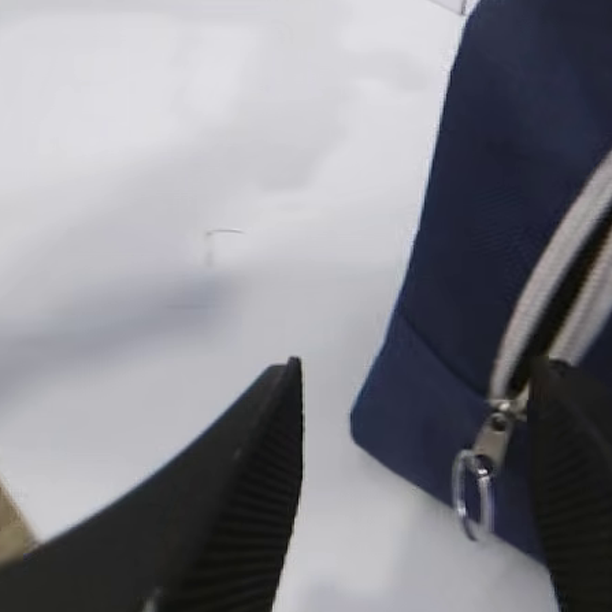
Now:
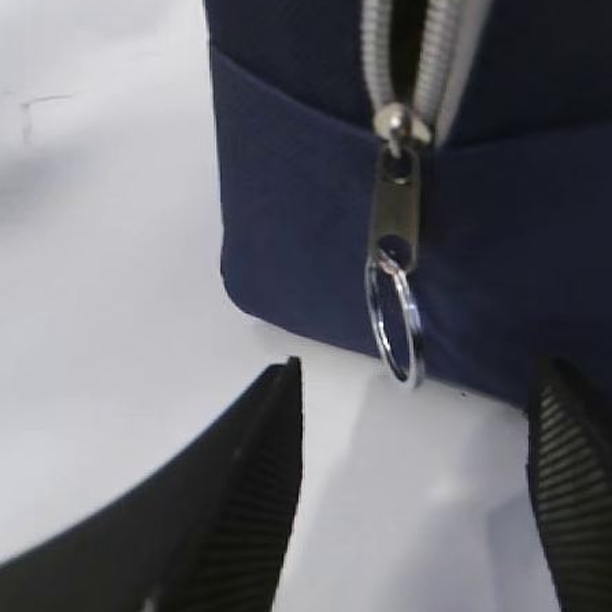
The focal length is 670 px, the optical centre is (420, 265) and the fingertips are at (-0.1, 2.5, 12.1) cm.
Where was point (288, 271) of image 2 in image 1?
[401, 434]
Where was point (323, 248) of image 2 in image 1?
[432, 434]
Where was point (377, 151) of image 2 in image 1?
[488, 413]
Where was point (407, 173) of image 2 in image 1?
[503, 429]
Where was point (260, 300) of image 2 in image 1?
[374, 444]
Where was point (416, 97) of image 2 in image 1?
[518, 398]
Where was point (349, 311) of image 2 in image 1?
[436, 473]
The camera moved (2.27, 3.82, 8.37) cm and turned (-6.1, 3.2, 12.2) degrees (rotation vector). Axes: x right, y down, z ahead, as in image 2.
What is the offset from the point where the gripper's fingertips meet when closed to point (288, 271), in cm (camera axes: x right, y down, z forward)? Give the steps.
Same point in image 1: (401, 434)
Lens distortion: small
With the camera's turn undone = (401, 434) rotated by (6.1, -3.2, -12.2) degrees = (393, 365)
Shift in x = 393 - 288 = 105 px
Pixels from centre = 393 - 420 = -27 px
Depth = (focal length * move right - pixels from centre * move ahead) / shift = (670 * 2.27 - (-27) * 8.37) / 105 = (1520.9 - (-225.99)) / 105 = 1746.89 / 105 = 16.6 cm
Right of the camera = (x - centre x) * depth / focal length = (288 - 420) * 16.6 / 670 = -3.3 cm
Down from the camera = (y - centre y) * depth / focal length = (271 - 265) * 16.6 / 670 = 0.1 cm
Offset = (right, down, depth) - fingertips = (-3.3, 0.1, 16.6) - (-0.1, 2.5, 12.1) = (-3.2, -2.4, 4.5) cm
Would the fingertips close on that exact spot? no
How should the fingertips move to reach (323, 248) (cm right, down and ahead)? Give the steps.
Same point in image 1: (432, 434)
Lens distortion: small
With the camera's turn undone = (432, 434) rotated by (6.1, -3.2, -12.2) degrees = (422, 358)
Shift in y = 358 - 248 = 110 px
Pixels from centre = 358 - 265 = 93 px
Depth = (focal length * move down - pixels from centre * move ahead) / shift = (670 * 3.82 - 93 * 8.37) / 110 = (2559.4 - 778.41) / 110 = 1780.99 / 110 = 16.2 cm
Right of the camera = (x - centre x) * depth / focal length = (323 - 420) * 16.2 / 670 = -2.3 cm
Down from the camera = (y - centre y) * depth / focal length = (248 - 265) * 16.2 / 670 = -0.4 cm
Offset = (right, down, depth) - fingertips = (-2.3, -0.4, 16.2) - (-0.1, 2.5, 12.1) = (-2.2, -2.9, 4.1) cm
Would the fingertips close on that exact spot? no
